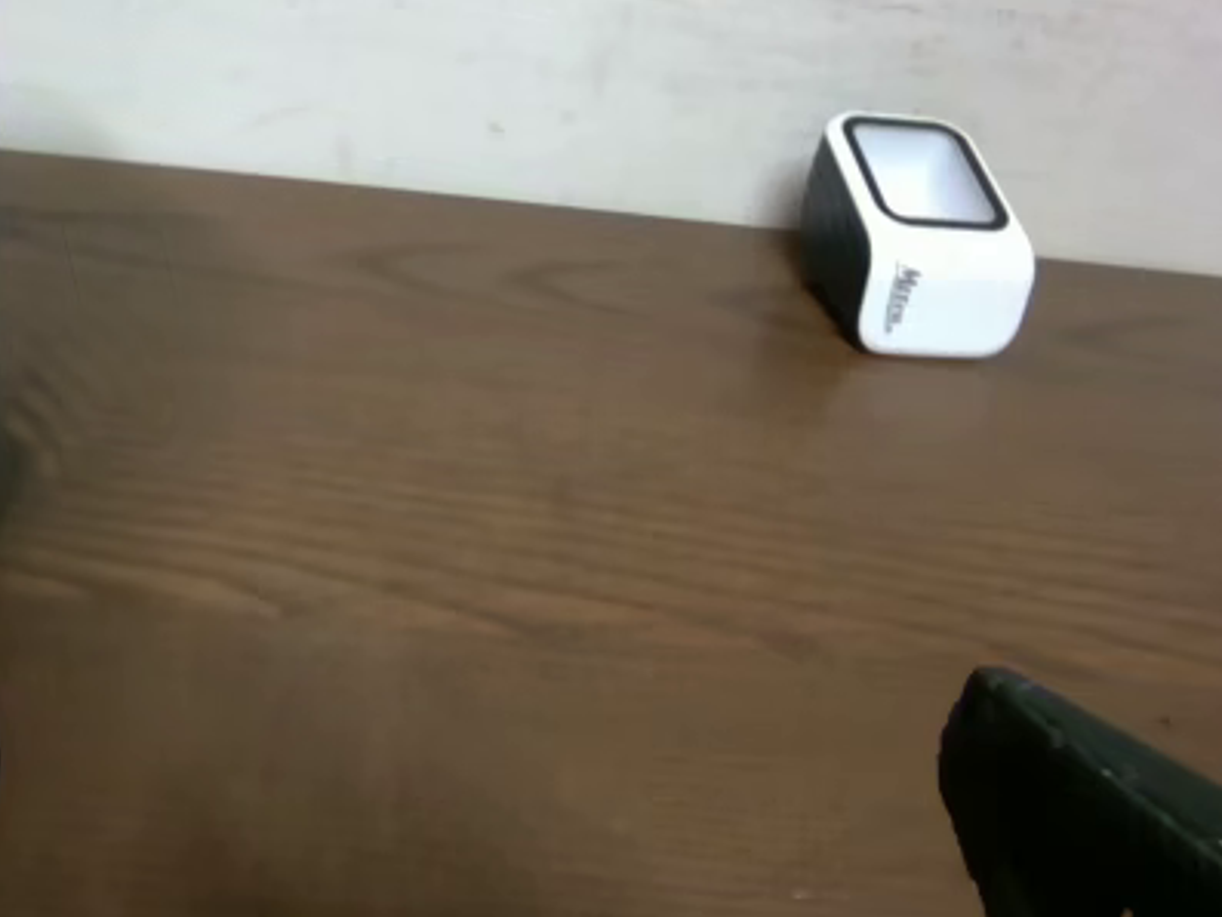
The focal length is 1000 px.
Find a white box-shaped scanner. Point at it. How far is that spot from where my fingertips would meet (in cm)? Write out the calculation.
Where the fingertips would meet: at (453, 722), depth: about 9.5 cm
White box-shaped scanner: at (918, 244), depth: about 47.9 cm
Forward = object depth - fingertip depth = 47.9 - 9.5 = 38.4 cm
Right of the fingertips: about 22.0 cm
Down from the fingertips: about -9.3 cm
Distance = sqrt(forward^2 + right^2 + down^2) = sqrt(38.4^2 + 22.0^2 + (-9.3)^2) = 45.2 cm
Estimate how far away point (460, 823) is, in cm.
26.6
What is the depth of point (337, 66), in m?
0.578
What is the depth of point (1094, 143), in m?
0.603
